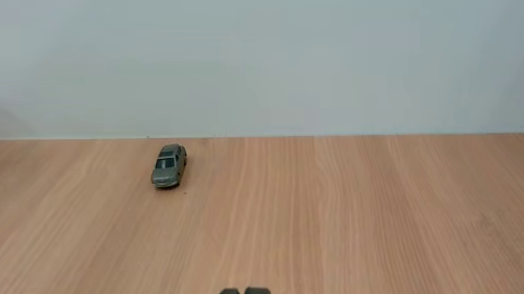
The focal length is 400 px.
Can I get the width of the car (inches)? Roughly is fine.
1 in.
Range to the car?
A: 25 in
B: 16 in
B
